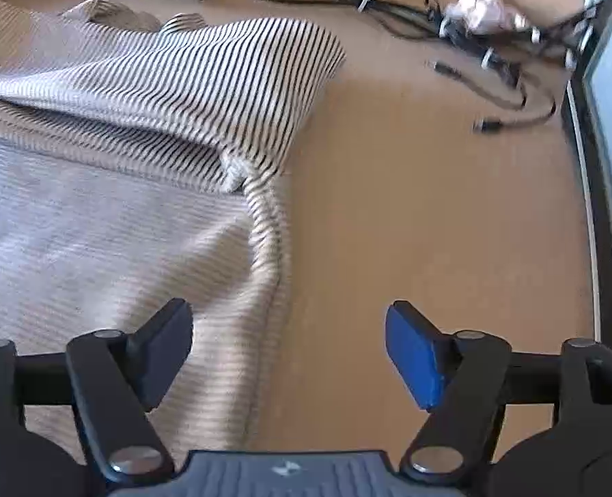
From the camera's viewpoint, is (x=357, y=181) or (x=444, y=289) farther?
(x=357, y=181)

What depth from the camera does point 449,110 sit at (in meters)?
0.354

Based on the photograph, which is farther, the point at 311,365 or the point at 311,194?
the point at 311,194

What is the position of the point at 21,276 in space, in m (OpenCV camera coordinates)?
(-0.145, 0.018, 0.231)

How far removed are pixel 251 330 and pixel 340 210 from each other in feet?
0.312

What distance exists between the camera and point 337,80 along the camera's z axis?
1.172ft

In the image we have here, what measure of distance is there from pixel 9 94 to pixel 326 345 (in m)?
0.236

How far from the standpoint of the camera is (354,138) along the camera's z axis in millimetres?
322

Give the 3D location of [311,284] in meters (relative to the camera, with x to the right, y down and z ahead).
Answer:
(0.003, 0.018, 0.253)

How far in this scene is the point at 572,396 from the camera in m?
0.072

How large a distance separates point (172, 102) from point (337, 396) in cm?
16.8

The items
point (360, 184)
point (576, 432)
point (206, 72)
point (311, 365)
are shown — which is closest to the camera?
point (576, 432)

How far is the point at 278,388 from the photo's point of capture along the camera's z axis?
219 millimetres

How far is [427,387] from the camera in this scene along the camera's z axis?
0.098 metres

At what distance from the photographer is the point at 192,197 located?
26.6cm

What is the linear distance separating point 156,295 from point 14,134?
14.7 cm

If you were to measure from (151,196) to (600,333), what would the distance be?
0.249m

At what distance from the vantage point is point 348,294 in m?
0.253

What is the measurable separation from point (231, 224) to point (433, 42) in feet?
0.885

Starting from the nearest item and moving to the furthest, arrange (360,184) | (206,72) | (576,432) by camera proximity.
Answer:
(576,432), (206,72), (360,184)

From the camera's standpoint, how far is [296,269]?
25.7 cm

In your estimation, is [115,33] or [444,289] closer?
[444,289]

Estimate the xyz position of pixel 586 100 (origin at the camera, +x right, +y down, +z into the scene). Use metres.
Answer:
(0.215, -0.106, 0.332)
